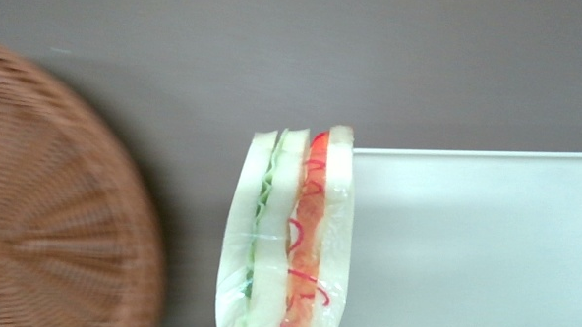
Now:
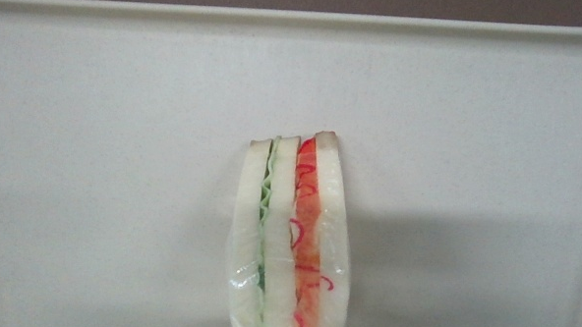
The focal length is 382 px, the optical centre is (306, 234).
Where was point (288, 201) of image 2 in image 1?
moved
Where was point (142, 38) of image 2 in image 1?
[453, 165]
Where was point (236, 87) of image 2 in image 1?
[513, 195]
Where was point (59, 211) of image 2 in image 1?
[379, 279]
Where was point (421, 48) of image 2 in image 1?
out of view
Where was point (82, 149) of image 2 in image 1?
[401, 238]
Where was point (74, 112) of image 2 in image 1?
[400, 214]
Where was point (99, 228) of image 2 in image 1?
[406, 289]
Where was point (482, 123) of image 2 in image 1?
out of view
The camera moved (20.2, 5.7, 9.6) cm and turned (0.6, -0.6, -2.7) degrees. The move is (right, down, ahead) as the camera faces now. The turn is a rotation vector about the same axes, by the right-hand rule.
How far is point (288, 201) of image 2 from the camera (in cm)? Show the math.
In image 1: it moved, so can't triangulate
Depth by eye ≈ 15.0 cm
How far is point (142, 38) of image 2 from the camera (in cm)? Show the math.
In image 1: (453, 165)
Lens distortion: small
With the camera's turn undone = (453, 165) rotated by (-0.6, 0.6, 2.7) degrees = (460, 176)
Disparity in x = 460 - 142 = 318 px
Pixels from centre = 460 - 306 = 154 px
Depth = (focal length · move right - pixels from centre · move ahead) / disparity = (382 · 20.2 - 154 · 9.6) / 318 = (7716.4 - 1478.4) / 318 = 6238 / 318 = 19.6 cm
